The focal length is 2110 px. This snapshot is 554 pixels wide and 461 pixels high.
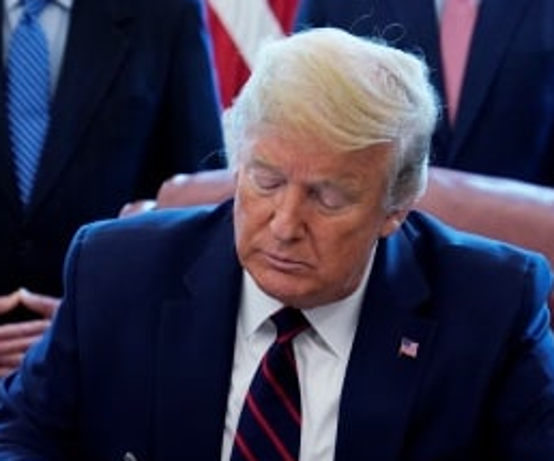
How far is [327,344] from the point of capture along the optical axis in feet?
9.92

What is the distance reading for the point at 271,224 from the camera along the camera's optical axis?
2886 millimetres

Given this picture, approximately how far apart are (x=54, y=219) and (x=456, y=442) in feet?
5.05

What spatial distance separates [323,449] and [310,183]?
0.38m

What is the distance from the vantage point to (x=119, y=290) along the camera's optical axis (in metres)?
3.10

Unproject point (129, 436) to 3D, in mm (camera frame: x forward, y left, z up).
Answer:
(3041, 211, -296)

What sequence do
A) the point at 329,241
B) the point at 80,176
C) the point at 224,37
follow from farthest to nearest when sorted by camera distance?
the point at 224,37 → the point at 80,176 → the point at 329,241

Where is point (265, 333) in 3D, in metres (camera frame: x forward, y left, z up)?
(3.05, 0.02, -0.15)

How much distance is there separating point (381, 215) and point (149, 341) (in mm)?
394

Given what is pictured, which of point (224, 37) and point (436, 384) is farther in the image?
point (224, 37)

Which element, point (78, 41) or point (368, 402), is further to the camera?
point (78, 41)

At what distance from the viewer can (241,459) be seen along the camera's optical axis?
2956mm

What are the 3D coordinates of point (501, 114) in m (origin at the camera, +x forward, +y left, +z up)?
(4.40, -0.47, 0.24)

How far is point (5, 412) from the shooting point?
10.2 ft

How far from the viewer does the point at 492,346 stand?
119 inches

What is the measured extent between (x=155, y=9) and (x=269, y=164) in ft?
5.46

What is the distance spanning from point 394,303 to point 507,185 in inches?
17.3

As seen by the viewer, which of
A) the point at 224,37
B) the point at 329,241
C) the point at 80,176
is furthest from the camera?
the point at 224,37

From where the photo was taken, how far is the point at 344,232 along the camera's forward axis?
9.55 ft

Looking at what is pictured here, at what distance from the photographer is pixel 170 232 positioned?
315cm

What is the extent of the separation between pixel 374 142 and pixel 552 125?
65.5 inches

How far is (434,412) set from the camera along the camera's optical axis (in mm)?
2994

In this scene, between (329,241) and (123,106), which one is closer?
(329,241)
